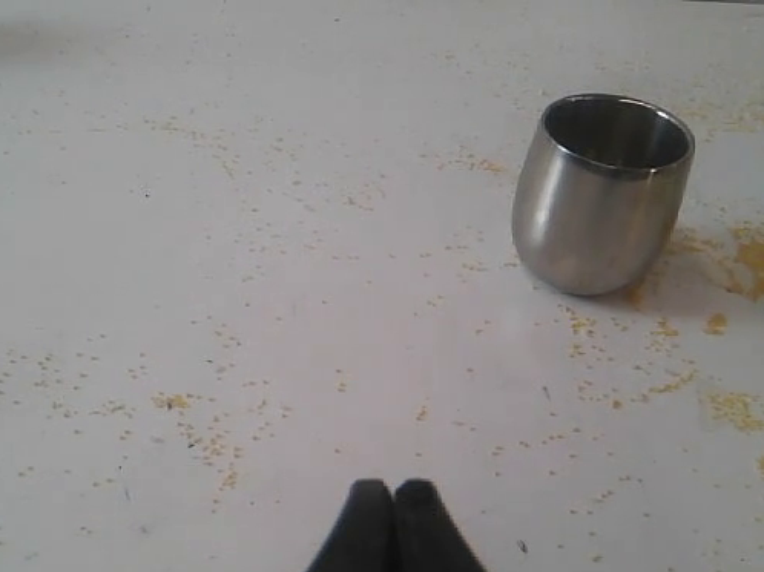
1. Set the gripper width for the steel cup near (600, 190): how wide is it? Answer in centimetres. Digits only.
7.0
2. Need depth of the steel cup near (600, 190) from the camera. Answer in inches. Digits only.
12.3
